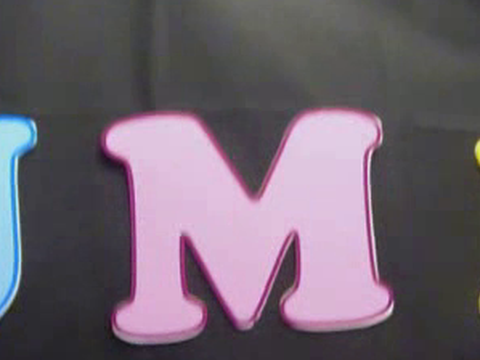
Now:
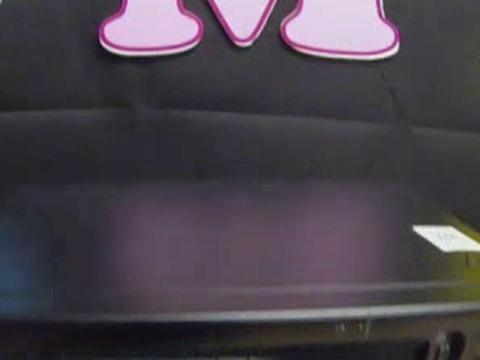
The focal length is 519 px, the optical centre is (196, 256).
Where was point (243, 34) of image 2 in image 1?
[244, 317]
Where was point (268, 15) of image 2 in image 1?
[268, 294]
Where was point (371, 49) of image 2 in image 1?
[366, 314]
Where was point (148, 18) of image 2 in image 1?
[156, 305]
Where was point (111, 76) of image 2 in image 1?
[125, 358]
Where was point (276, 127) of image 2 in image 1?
out of view
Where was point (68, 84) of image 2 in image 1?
out of view
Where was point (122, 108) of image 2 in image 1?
out of view
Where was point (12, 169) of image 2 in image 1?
out of view
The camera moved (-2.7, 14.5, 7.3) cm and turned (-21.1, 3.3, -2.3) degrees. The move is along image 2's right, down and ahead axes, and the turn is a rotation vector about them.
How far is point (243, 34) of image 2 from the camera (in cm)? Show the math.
Same point in image 1: (244, 317)
Lens distortion: too large to triangulate
Estimated depth ≈ 54.9 cm
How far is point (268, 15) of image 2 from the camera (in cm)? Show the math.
Same point in image 1: (268, 294)
Lens distortion: too large to triangulate
Estimated depth ≈ 54.2 cm
